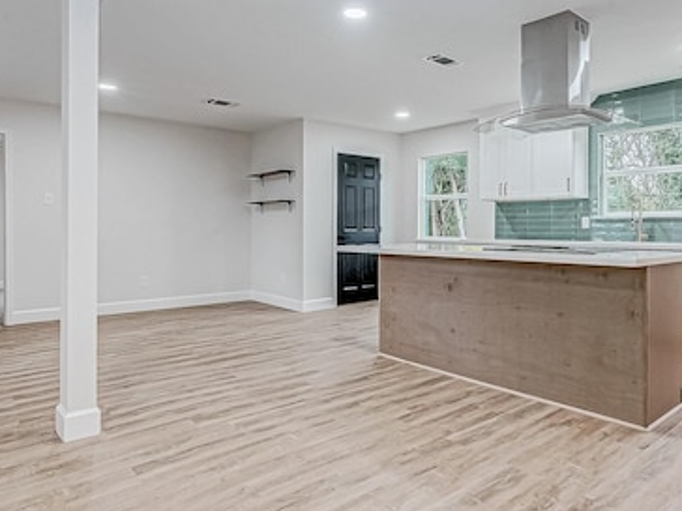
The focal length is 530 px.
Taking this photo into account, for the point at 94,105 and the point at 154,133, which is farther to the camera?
the point at 154,133

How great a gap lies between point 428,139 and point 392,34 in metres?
4.02

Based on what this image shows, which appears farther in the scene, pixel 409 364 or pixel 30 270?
pixel 30 270

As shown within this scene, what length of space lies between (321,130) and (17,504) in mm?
5562

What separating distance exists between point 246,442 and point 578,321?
2009 mm

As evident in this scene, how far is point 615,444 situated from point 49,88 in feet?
19.4

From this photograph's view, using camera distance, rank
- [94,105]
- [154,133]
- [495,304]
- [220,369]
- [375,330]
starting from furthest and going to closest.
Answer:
[154,133]
[375,330]
[220,369]
[495,304]
[94,105]

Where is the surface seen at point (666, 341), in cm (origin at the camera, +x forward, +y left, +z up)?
(305, -192, -50)

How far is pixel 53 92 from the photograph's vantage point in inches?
225

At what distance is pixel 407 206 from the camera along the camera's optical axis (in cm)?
804

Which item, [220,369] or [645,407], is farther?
[220,369]

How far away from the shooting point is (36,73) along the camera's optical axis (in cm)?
502

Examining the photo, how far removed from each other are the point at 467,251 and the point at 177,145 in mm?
4944

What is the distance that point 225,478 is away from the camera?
2.51 m

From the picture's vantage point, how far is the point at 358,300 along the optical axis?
7661mm

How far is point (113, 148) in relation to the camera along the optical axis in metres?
6.87

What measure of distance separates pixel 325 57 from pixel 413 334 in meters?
2.41

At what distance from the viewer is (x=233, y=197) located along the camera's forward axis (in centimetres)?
788

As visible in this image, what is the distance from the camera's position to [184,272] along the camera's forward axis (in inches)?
296

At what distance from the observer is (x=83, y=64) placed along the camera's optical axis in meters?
2.79

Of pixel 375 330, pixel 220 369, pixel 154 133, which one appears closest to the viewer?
pixel 220 369

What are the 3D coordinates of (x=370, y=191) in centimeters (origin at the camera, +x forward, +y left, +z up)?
(771, -45, 96)

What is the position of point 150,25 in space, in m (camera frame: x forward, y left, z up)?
(3.71, 1.35, 1.66)
